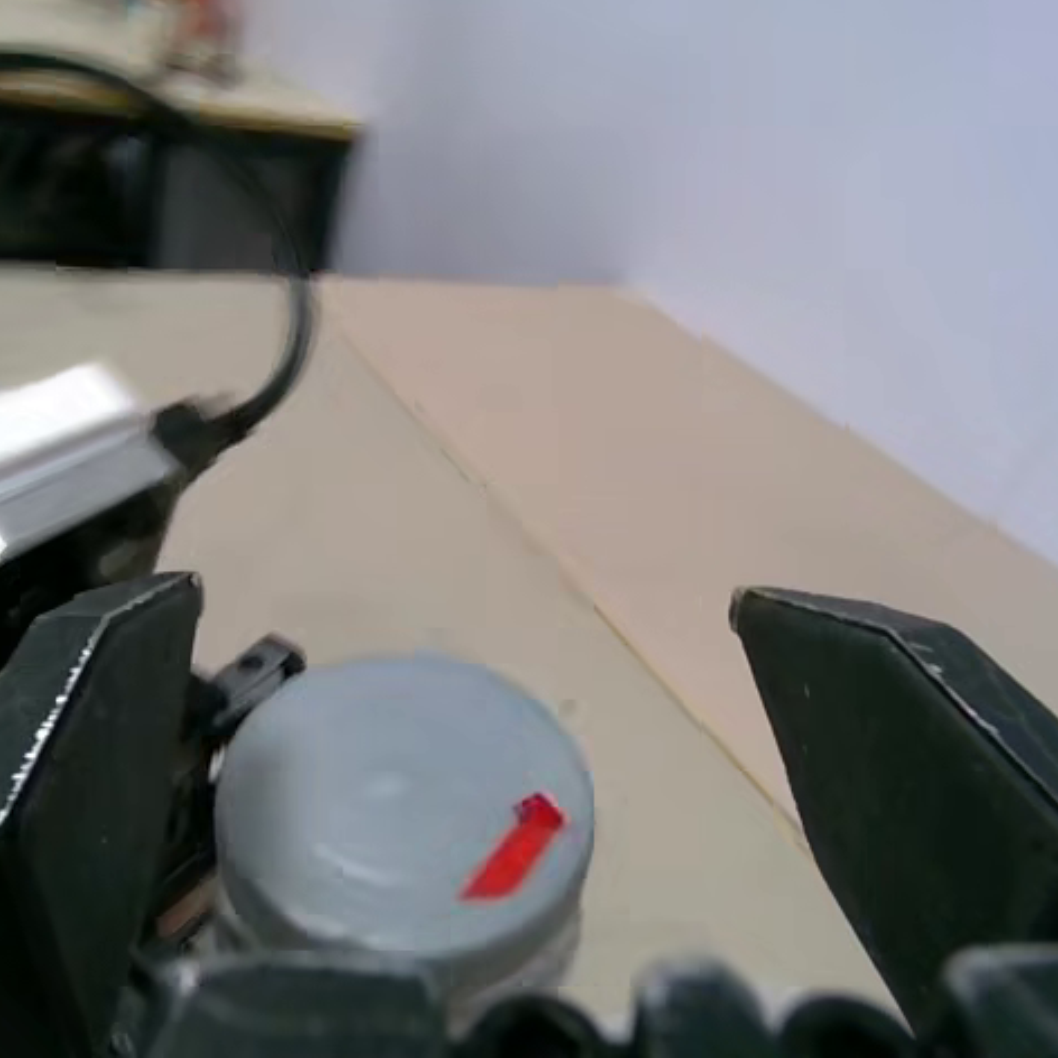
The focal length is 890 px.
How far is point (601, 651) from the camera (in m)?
0.421
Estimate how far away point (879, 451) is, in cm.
70.7
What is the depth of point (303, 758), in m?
0.122
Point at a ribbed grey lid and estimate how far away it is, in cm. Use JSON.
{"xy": [373, 790], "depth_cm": 11.7}
